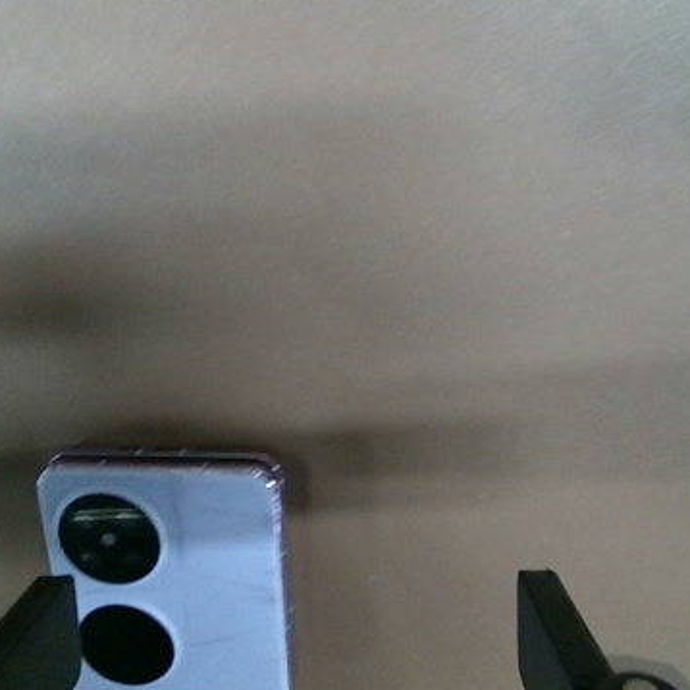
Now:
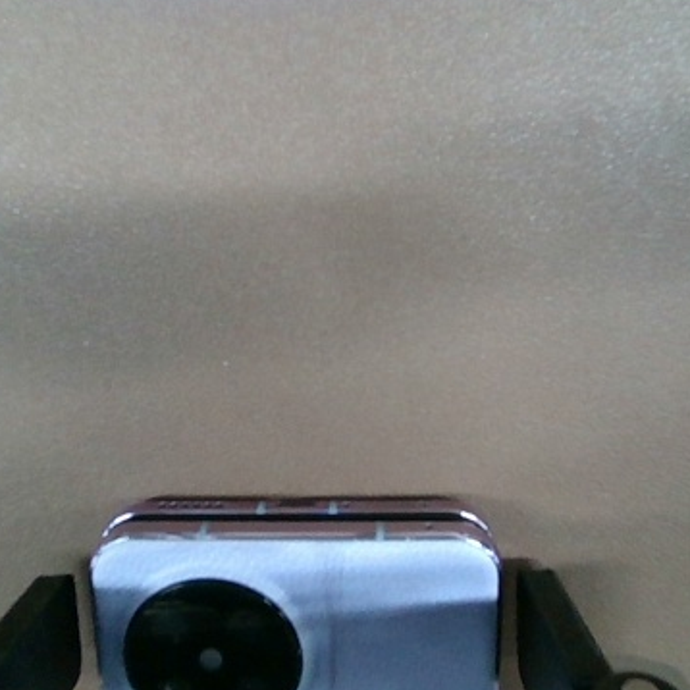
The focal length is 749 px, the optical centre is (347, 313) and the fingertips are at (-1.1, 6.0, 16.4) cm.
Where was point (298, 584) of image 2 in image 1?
[156, 499]
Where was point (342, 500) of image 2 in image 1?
[191, 447]
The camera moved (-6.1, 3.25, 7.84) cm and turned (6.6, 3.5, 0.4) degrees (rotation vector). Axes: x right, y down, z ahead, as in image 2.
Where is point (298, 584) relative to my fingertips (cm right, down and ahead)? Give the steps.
In image 1: (156, 499)
Lens distortion: small
Without the rotation = (156, 499) rotated by (-6.6, -3.5, -0.4) degrees = (100, 600)
Parallax in x = 100 − 298 = -198 px
Pixels from centre = 100 − 347 = -247 px
Depth = (focal length × move right − pixels from centre × move ahead) ÷ parallax = (749 × (-6.1) − (-247) × 7.84) ÷ (-198) = (-4568.9 − (-1936.48)) ÷ (-198) = -2632.42 ÷ (-198) = 13.3 cm
Right of the camera = (x − centre x) × depth ÷ focal length = (298 − 347) × 13.3 ÷ 749 = -0.9 cm
Down from the camera = (y − centre y) × depth ÷ focal length = (584 − 313) × 13.3 ÷ 749 = 4.8 cm
From the fingertips = (right, down, depth) − fingertips = (-0.9, 4.8, 13.3) − (-1.1, 6.0, 16.4) = (0.2, -1.2, -3.1) cm
Is that point where the fingertips would close? maybe
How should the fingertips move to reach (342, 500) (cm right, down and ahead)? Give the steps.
In image 1: (191, 447)
Lens distortion: small
Without the rotation = (191, 447) rotated by (-6.6, -3.5, -0.4) degrees = (139, 542)
Parallax in x = 139 − 342 = -203 px
Pixels from centre = 139 − 347 = -208 px
Depth = (focal length × move right − pixels from centre × move ahead) ÷ parallax = (749 × (-6.1) − (-208) × 7.84) ÷ (-203) = (-4568.9 − (-1630.72)) ÷ (-203) = -2938.18 ÷ (-203) = 14.5 cm
Right of the camera = (x − centre x) × depth ÷ focal length = (342 − 347) × 14.5 ÷ 749 = -0.1 cm
Down from the camera = (y − centre y) × depth ÷ focal length = (500 − 313) × 14.5 ÷ 749 = 3.6 cm
From the fingertips = (right, down, depth) − fingertips = (-0.1, 3.6, 14.5) − (-1.1, 6.0, 16.4) = (1.0, -2.4, -1.9) cm
Is that point where the fingertips would close? no
